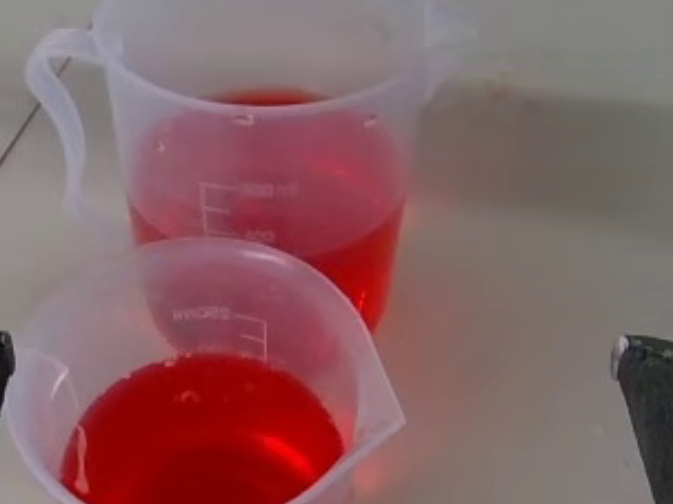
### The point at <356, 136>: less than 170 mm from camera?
no

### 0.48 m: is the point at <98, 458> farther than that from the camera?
no

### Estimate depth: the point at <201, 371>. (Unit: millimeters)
217

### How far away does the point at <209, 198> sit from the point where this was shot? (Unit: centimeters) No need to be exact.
24

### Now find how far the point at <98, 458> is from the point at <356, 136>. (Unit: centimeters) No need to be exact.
11

